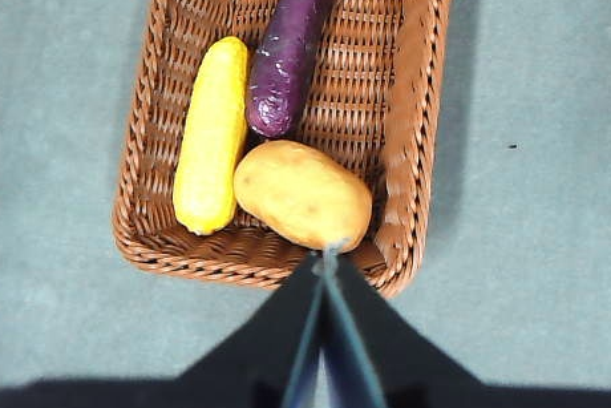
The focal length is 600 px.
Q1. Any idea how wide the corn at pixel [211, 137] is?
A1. 0.039 meters.

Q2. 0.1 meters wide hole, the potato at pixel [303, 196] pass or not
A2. Yes.

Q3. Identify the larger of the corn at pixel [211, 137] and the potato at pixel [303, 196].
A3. The corn.

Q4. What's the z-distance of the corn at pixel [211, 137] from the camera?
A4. 0.379 meters.

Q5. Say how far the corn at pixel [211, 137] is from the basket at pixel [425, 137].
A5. 0.134 meters.

